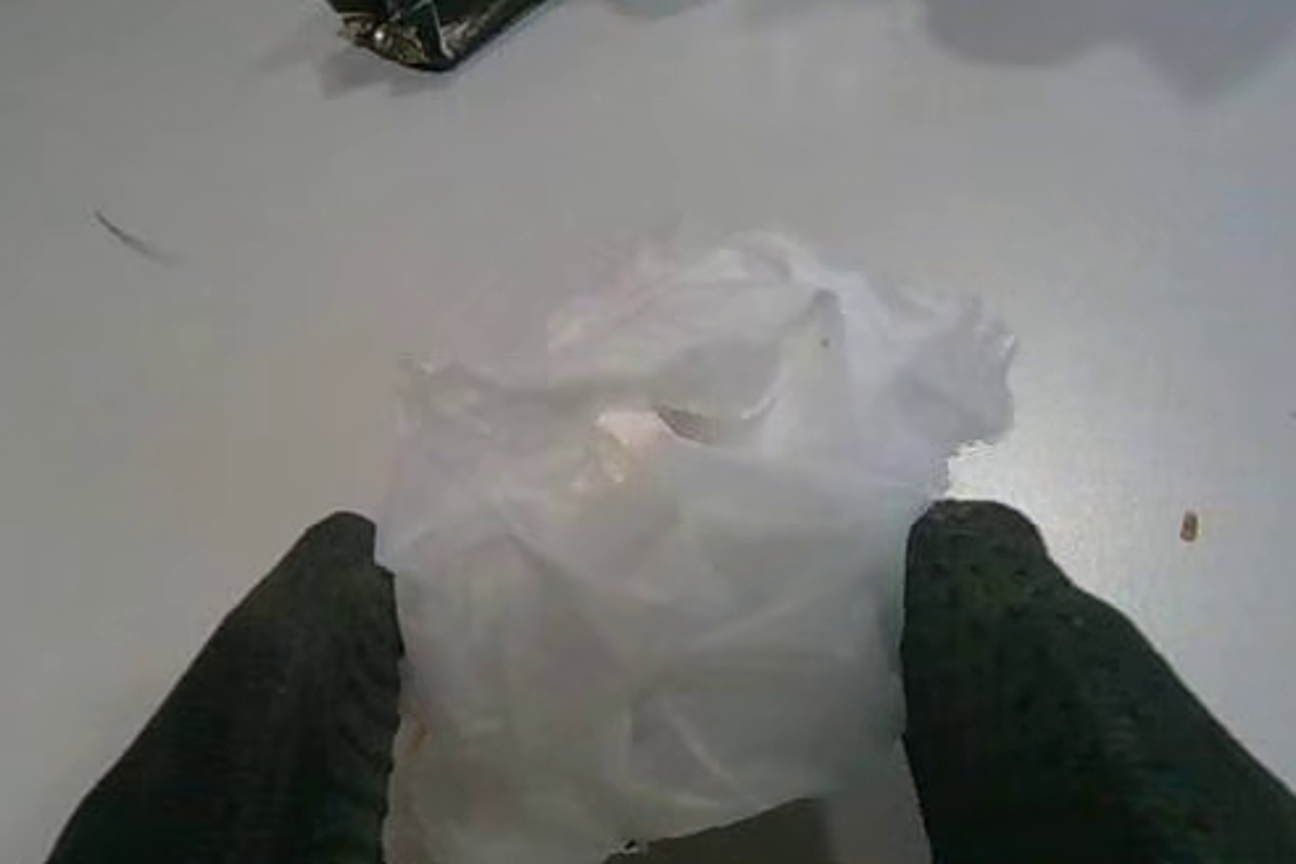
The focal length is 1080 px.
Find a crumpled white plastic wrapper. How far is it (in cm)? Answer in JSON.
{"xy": [694, 536], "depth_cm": 8.4}
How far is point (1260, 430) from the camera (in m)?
0.129
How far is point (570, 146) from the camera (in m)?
0.207
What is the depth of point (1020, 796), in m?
0.071
